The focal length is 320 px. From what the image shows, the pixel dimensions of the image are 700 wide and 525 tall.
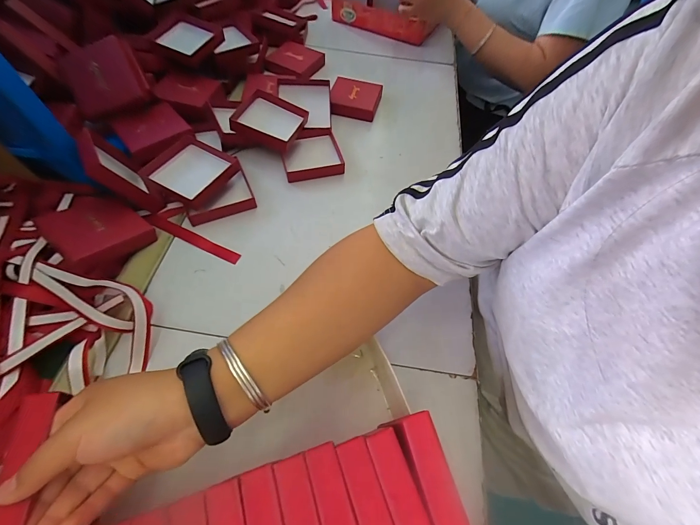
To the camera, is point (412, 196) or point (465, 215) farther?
point (412, 196)

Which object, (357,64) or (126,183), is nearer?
(126,183)

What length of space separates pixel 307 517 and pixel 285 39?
799 mm

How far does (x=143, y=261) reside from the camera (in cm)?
39.5

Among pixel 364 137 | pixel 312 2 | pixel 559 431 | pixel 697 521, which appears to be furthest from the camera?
pixel 312 2

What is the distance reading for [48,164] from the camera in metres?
0.418

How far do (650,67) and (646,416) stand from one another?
20.1 cm

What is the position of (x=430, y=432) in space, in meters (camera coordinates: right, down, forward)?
(0.058, 0.122, 0.226)

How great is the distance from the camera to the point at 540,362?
254mm

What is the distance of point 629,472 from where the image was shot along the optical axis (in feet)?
0.658

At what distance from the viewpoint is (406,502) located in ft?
0.667

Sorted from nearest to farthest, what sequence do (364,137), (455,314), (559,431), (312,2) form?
1. (559,431)
2. (455,314)
3. (364,137)
4. (312,2)

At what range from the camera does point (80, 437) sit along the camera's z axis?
182mm

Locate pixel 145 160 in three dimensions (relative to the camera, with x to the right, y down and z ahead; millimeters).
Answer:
(-295, -148, 456)

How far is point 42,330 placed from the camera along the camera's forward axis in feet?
1.109

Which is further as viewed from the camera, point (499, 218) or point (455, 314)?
point (455, 314)

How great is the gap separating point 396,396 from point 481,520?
0.122 meters

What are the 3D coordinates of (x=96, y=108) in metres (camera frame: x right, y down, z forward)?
(-0.369, -0.225, 0.458)

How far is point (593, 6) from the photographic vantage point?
1.875 ft

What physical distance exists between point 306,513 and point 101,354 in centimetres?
27.5

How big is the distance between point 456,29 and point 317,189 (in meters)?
0.556

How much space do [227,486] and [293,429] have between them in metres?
0.100

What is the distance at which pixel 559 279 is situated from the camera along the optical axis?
0.705ft
